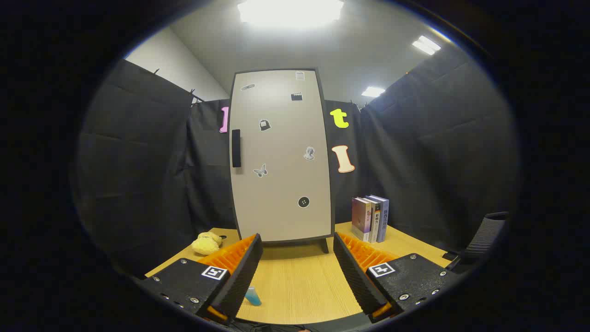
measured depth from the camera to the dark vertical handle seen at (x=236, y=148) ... 48.9 cm
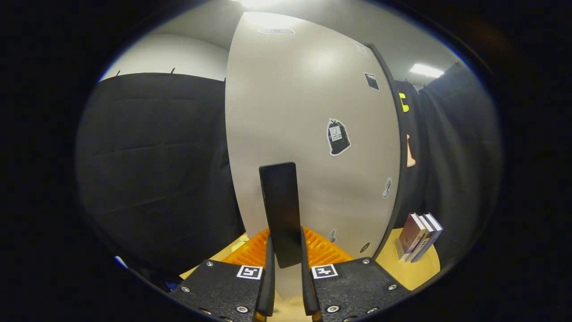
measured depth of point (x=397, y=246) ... 19.0 cm
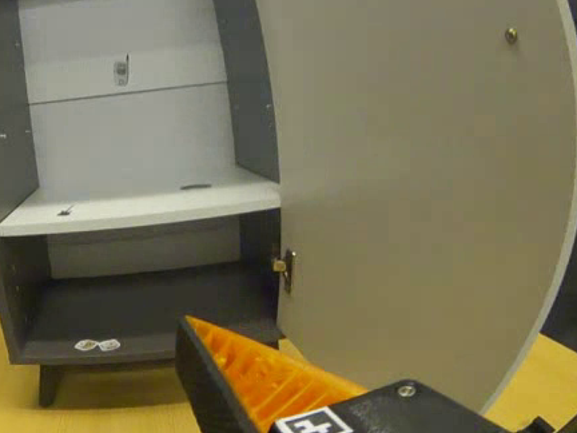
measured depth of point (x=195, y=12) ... 26.9 cm
